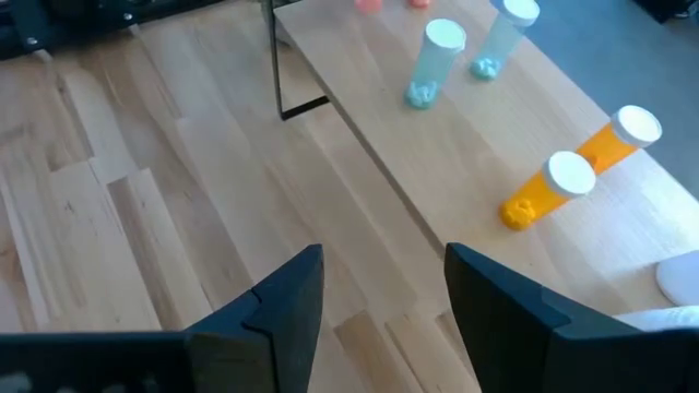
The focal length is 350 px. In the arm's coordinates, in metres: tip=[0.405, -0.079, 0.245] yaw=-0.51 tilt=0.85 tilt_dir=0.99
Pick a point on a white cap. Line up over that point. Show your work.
White cap: pixel (635, 121)
Spot straight below the gripper: (344, 341)
Offset right in the image ≈ 0.159 m
Offset up in the image ≈ 0.103 m
Image right, in the arm's axes = (cos(yaw), sin(yaw)) = (cos(-0.51), sin(-0.51)) = (0.873, -0.488)
Image up, in the arm's axes = (-sin(yaw), cos(yaw)) = (0.488, 0.873)
Move = offset right × image right + offset up × image up = 0.159 × (0.873, -0.488) + 0.103 × (0.488, 0.873) = (0.189, 0.012) m
New position = tip + move = (0.405, -0.079) + (0.189, 0.012) = (0.594, -0.067) m
Length of the move = √(0.189² + 0.012²) = 0.189 m
Lined up before moving (within 0.02 m)? 0.189 ≥ 0.02, so no
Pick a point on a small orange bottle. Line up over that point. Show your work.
Small orange bottle: pixel (564, 180)
Spot straight below the gripper: (344, 341)
Offset right in the image ≈ 0.103 m
Offset up in the image ≈ 0.060 m
Image right, in the arm's axes = (cos(yaw), sin(yaw)) = (cos(-0.51), sin(-0.51)) = (0.873, -0.488)
Image up, in the arm's axes = (-sin(yaw), cos(yaw)) = (0.488, 0.873)
Move = offset right × image right + offset up × image up = 0.103 × (0.873, -0.488) + 0.060 × (0.488, 0.873) = (0.119, 0.002) m
New position = tip + move = (0.405, -0.079) + (0.119, 0.002) = (0.524, -0.077) m
Length of the move = √(0.119² + 0.002²) = 0.119 m
Lined up before moving (within 0.02 m)? 0.119 ≥ 0.02, so no
